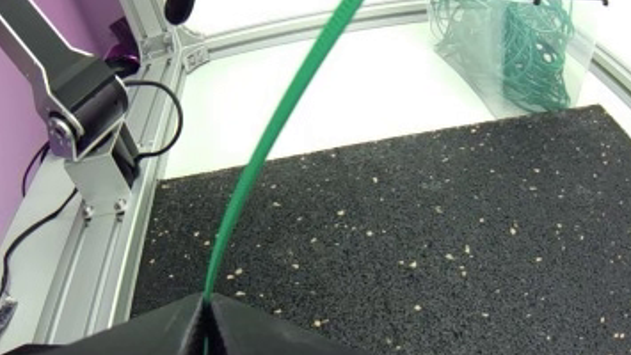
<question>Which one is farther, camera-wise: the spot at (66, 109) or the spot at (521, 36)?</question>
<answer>The spot at (521, 36)</answer>
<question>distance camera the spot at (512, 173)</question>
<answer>381 mm</answer>
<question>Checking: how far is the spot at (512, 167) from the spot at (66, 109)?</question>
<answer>434 mm</answer>
